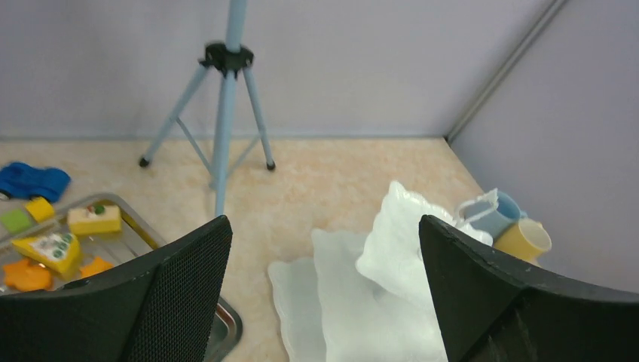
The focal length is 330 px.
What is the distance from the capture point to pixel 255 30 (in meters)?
0.604

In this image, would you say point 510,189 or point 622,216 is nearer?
point 622,216

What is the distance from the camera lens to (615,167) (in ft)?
2.389

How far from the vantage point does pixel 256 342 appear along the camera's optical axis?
49.0 centimetres

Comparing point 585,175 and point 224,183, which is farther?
point 585,175

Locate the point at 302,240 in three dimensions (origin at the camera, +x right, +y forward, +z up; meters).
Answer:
(-0.043, 0.633, -0.116)

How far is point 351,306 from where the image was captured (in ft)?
1.401

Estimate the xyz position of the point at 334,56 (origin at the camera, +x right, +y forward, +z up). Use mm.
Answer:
(22, 709, 272)

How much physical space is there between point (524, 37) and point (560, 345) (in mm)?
1025

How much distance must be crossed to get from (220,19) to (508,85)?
79.4cm

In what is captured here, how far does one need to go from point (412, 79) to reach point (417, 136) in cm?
23.2

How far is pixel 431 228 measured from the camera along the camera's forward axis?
133mm

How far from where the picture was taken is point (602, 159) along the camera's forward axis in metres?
0.747

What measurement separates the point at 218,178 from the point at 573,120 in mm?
841

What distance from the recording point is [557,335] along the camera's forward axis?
62 millimetres

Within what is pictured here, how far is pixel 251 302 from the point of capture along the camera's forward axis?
0.526m
